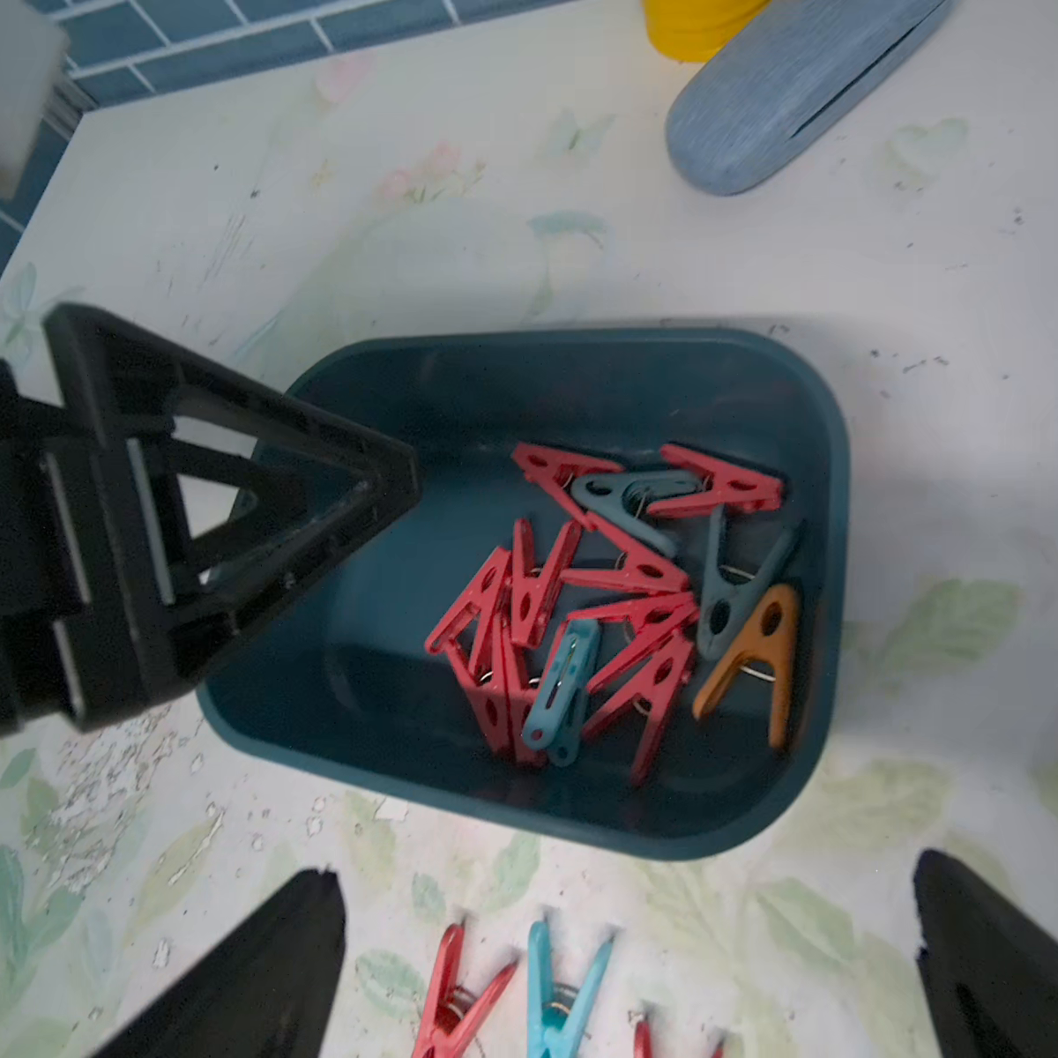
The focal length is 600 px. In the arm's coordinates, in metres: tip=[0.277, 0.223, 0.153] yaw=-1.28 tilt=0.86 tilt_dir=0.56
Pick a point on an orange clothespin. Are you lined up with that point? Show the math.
Orange clothespin: pixel (764, 641)
Where the gripper would land if lowered vertically: (697, 846)
Gap right in the picture ≈ 0.021 m
Gap up in the picture ≈ 0.063 m
Picture right, in the arm's axes = (cos(yaw), sin(yaw)) = (cos(-1.28), sin(-1.28)) = (0.287, -0.958)
Picture up, in the arm's axes = (-sin(yaw), cos(yaw)) = (0.958, 0.287)
Move = gap right × picture right + gap up × picture up = 0.021 × (0.287, -0.958) + 0.063 × (0.958, 0.287) = (0.066, -0.002) m
Target = tip + move = (0.277, 0.223) + (0.066, -0.002) = (0.343, 0.221) m
Distance to move = √(0.066² + (-0.002)²) = 0.066 m
Lined up (within 0.02 m)? 0.066 ≥ 0.02, so no
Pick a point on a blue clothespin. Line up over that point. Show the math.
Blue clothespin: pixel (553, 1026)
Where the gripper would land if lowered vertically: (697, 846)
Gap right in the picture ≈ -0.064 m
Gap up in the picture ≈ -0.061 m
Picture right, in the arm's axes = (cos(yaw), sin(yaw)) = (cos(-1.28), sin(-1.28)) = (0.287, -0.958)
Picture up, in the arm's axes = (-sin(yaw), cos(yaw)) = (0.958, 0.287)
Move = gap right × picture right + gap up × picture up = -0.064 × (0.287, -0.958) + (-0.061) × (0.958, 0.287) = (-0.077, 0.044) m
Target = tip + move = (0.277, 0.223) + (-0.077, 0.044) = (0.200, 0.267) m
Distance to move = √((-0.077)² + 0.044²) = 0.089 m
Already lined up (within 0.02 m)? 0.089 ≥ 0.02, so no
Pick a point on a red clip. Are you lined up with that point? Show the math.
Red clip: pixel (747, 490)
Where the gripper would land if lowered vertically: (697, 846)
Gap right in the picture ≈ 0.018 m
Gap up in the picture ≈ 0.126 m
Picture right, in the arm's axes = (cos(yaw), sin(yaw)) = (cos(-1.28), sin(-1.28)) = (0.287, -0.958)
Picture up, in the arm's axes = (-sin(yaw), cos(yaw)) = (0.958, 0.287)
Move = gap right × picture right + gap up × picture up = 0.018 × (0.287, -0.958) + 0.126 × (0.958, 0.287) = (0.126, 0.019) m
Target = tip + move = (0.277, 0.223) + (0.126, 0.019) = (0.403, 0.242) m
Distance to move = √(0.126² + 0.019²) = 0.127 m
Lined up (within 0.02 m)? 0.127 ≥ 0.02, so no
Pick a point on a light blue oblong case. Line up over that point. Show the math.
Light blue oblong case: pixel (817, 53)
Where the gripper would land if lowered vertically: (697, 846)
Gap right in the picture ≈ 0.068 m
Gap up in the picture ≈ 0.319 m
Picture right, in the arm's axes = (cos(yaw), sin(yaw)) = (cos(-1.28), sin(-1.28)) = (0.287, -0.958)
Picture up, in the arm's axes = (-sin(yaw), cos(yaw)) = (0.958, 0.287)
Move = gap right × picture right + gap up × picture up = 0.068 × (0.287, -0.958) + 0.319 × (0.958, 0.287) = (0.325, 0.026) m
Target = tip + move = (0.277, 0.223) + (0.325, 0.026) = (0.602, 0.249) m
Distance to move = √(0.325² + 0.026²) = 0.326 m
Already lined up (within 0.02 m)? 0.326 ≥ 0.02, so no
